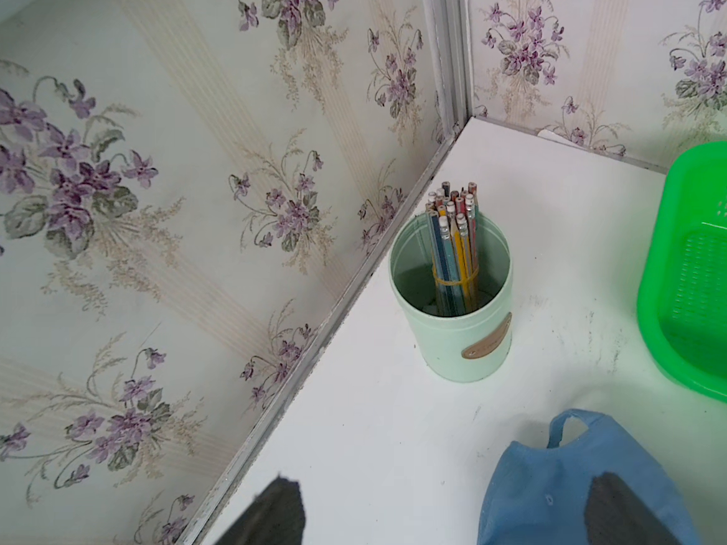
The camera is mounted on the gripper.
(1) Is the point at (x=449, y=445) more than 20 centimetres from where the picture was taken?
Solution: Yes
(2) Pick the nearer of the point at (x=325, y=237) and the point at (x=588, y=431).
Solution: The point at (x=588, y=431)
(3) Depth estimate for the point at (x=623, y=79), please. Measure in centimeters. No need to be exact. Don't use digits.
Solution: Forty-seven centimetres
